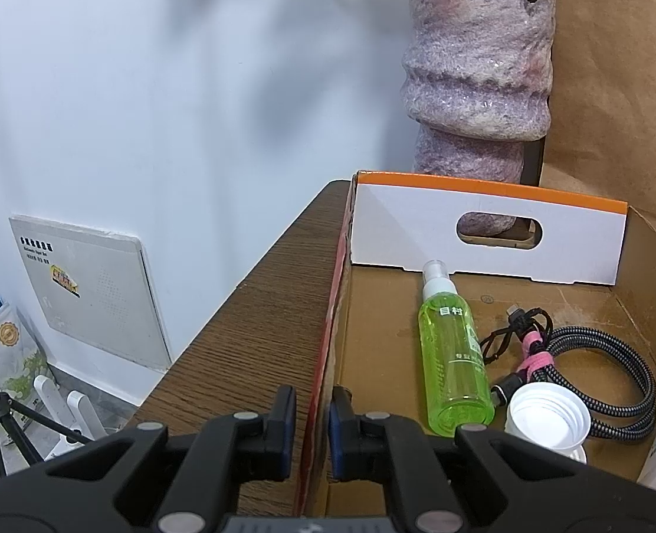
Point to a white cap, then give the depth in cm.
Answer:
(548, 419), 16.5 centimetres
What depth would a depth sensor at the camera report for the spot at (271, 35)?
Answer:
45.8 centimetres
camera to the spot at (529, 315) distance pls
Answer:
24.0 centimetres
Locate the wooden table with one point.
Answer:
(250, 317)
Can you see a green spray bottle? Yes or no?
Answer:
yes
